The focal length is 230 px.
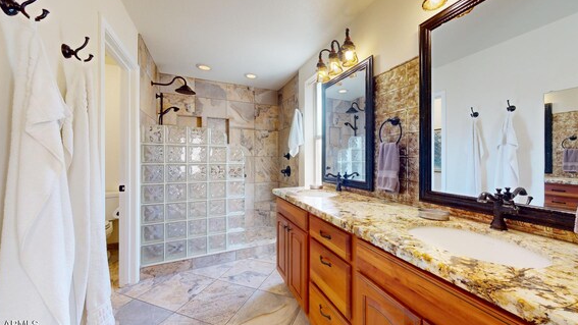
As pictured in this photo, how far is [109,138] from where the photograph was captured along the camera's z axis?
2.99 metres

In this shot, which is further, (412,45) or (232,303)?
(232,303)

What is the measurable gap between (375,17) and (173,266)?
298cm

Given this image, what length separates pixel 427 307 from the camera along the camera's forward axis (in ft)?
2.19

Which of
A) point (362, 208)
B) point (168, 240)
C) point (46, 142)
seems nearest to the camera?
point (46, 142)

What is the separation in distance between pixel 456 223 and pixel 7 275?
63.6 inches

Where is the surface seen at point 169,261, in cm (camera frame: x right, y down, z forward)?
(-123, 103, 249)

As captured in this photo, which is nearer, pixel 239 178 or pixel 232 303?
pixel 232 303

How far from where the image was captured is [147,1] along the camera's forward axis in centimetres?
179

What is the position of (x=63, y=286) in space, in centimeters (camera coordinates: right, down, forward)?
(-73, 41, 81)

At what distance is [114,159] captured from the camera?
2965 mm

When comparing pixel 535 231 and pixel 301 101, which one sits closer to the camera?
pixel 535 231

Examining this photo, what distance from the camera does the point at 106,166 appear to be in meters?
2.98

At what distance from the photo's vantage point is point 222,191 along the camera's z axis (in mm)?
2718

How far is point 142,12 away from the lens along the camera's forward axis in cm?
193

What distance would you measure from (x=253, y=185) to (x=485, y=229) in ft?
10.7

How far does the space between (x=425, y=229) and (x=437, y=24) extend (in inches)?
43.5

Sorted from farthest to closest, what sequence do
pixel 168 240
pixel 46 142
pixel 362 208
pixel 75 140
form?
1. pixel 168 240
2. pixel 362 208
3. pixel 75 140
4. pixel 46 142

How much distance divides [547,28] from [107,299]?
7.07ft

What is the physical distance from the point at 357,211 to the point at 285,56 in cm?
208

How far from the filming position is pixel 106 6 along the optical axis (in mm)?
1593

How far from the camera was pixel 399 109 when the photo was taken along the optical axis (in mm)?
1459

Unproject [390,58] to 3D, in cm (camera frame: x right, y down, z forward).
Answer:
(72, -72, 152)
